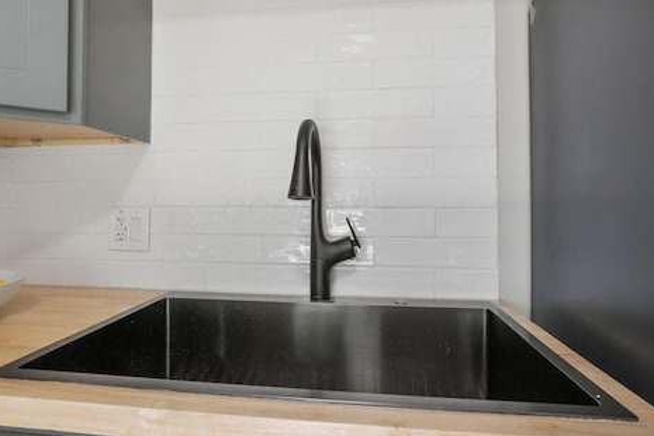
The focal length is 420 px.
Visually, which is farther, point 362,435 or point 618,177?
point 618,177

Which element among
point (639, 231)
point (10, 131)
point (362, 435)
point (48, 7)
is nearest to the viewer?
point (362, 435)

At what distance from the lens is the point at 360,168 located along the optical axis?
3.62 feet

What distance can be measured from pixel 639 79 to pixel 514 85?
447 mm

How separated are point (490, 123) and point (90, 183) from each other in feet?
3.68

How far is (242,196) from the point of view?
3.75 feet

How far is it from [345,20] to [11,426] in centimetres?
109

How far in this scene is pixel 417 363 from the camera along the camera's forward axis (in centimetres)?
99

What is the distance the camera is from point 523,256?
1076 millimetres

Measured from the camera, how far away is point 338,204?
1.11 m

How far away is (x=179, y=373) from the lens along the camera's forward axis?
1.03 metres

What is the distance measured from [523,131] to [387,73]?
1.24 ft

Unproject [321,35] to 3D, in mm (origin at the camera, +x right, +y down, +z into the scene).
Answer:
(-17, -492, 1108)

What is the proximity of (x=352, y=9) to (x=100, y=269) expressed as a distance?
3.34 ft

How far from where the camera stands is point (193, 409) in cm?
51

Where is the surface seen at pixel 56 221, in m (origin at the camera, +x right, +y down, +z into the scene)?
(-0.80, 0.01, 1.19)

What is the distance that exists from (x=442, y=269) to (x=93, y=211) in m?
0.99

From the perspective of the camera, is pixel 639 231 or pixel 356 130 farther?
pixel 356 130

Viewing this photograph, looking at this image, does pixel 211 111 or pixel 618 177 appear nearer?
pixel 618 177

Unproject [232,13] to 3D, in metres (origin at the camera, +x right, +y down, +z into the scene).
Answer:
(-0.27, -0.57, 1.14)

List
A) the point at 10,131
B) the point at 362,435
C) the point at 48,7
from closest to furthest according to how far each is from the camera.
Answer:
1. the point at 362,435
2. the point at 48,7
3. the point at 10,131

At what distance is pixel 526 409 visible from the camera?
529mm

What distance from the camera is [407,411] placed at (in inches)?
20.5
